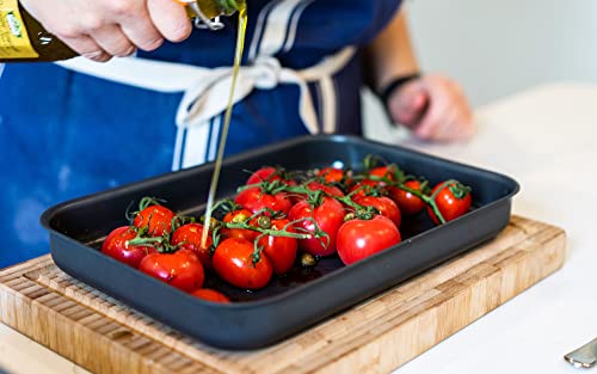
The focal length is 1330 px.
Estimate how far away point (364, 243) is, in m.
1.060
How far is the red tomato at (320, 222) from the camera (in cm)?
109.8
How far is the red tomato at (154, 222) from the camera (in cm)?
109.0
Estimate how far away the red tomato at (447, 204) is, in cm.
117.2
